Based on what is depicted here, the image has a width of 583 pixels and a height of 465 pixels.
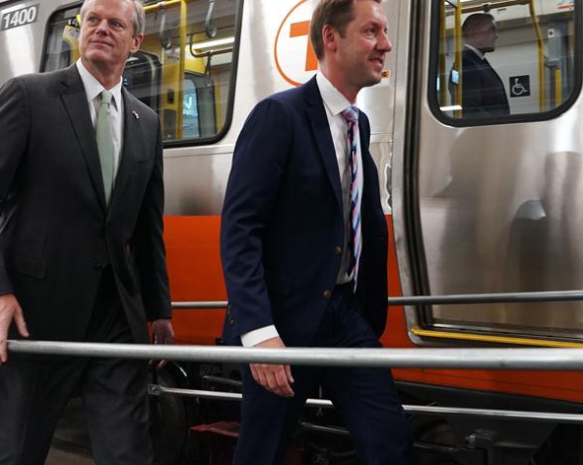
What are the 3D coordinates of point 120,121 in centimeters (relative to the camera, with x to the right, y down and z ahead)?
(-61, -40, 266)

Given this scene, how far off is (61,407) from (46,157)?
0.84 meters

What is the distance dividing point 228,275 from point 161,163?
0.84 metres

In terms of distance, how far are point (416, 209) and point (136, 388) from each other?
1381mm

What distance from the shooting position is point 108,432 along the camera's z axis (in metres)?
2.47

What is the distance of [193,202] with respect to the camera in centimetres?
396

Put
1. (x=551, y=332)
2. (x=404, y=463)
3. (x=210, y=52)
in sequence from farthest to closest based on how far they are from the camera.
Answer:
(x=210, y=52)
(x=551, y=332)
(x=404, y=463)

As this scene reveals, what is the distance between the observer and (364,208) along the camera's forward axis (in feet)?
7.99

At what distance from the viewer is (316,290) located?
2255 mm

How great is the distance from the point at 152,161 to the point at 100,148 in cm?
21

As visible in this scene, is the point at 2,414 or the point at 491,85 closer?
the point at 2,414

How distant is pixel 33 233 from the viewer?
2.48 m

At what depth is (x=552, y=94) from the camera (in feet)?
9.65

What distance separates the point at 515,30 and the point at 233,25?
5.03ft

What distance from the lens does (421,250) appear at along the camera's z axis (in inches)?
126

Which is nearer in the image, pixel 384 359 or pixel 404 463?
pixel 384 359

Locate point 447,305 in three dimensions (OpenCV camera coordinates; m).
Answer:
(0.68, 0.32, 3.23)

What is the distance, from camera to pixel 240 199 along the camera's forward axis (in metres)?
2.21

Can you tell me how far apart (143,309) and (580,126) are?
179cm

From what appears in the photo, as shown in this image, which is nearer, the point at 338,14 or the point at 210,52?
the point at 338,14

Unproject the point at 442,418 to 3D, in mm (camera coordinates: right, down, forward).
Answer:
(690, 845, 3405)

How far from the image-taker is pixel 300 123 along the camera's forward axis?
2280 millimetres

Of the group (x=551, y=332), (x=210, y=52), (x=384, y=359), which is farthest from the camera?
(x=210, y=52)
